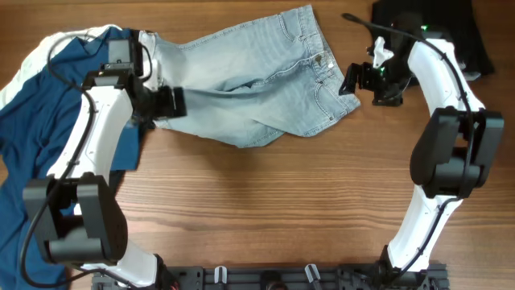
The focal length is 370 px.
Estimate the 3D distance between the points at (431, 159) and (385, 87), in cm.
31.0
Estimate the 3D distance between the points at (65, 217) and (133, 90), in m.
0.22
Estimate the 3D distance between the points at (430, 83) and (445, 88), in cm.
3.6
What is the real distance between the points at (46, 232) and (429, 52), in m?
0.63
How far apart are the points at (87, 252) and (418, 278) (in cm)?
56.4
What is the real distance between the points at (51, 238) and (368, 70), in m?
0.68
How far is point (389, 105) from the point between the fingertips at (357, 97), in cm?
8.4
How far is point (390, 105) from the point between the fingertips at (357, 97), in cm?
8.7
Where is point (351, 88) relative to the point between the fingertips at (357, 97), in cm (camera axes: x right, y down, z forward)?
-3.9, -1.0, -8.8
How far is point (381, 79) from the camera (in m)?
0.79
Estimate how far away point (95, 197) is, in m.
0.43
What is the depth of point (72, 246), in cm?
45.2
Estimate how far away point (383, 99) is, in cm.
83.1
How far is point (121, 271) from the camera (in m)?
0.56
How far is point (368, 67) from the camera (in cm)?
82.2
